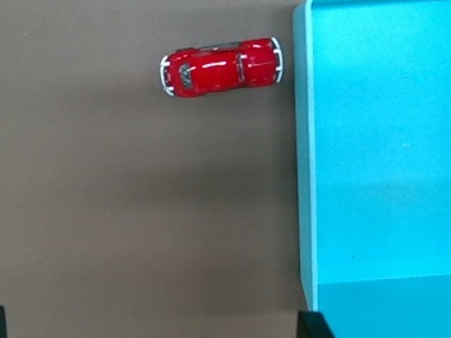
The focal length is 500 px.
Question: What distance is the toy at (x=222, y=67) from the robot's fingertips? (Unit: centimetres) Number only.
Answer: 32.0

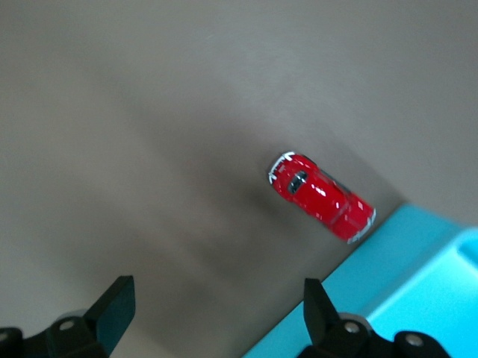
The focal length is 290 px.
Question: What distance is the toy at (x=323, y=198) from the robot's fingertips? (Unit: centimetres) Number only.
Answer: 14.2

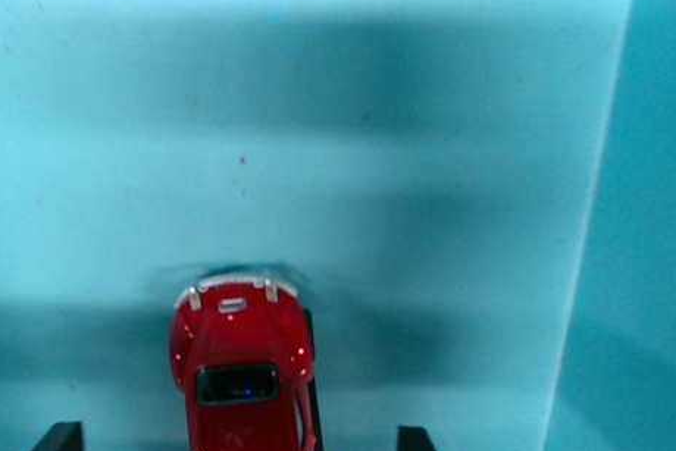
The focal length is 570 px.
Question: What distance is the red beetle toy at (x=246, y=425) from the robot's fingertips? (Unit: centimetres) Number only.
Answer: 0.5

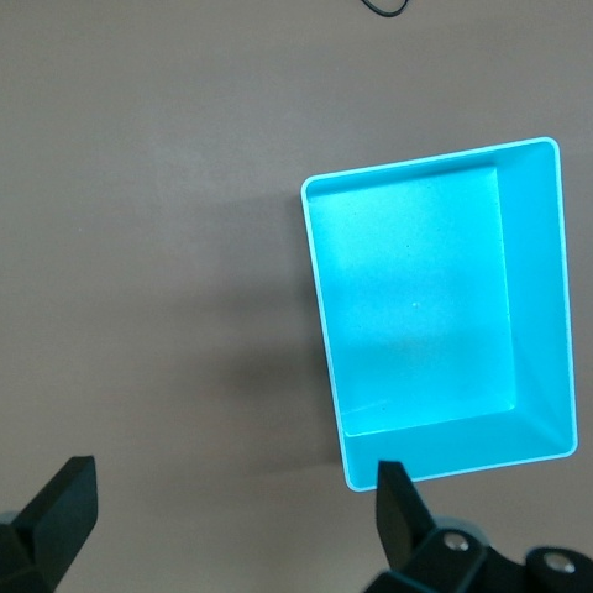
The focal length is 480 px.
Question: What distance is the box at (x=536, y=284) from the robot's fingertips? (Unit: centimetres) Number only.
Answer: 44.7

